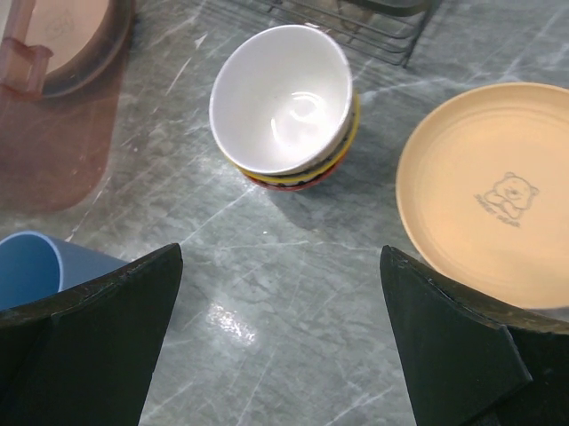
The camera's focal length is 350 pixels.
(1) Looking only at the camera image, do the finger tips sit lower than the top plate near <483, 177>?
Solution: Yes.
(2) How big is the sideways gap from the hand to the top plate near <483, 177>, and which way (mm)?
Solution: 182 mm right.
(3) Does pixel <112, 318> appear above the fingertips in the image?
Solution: No.
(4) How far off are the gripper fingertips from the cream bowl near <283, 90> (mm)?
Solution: 203 mm.
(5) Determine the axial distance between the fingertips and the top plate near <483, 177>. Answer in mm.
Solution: 151 mm.
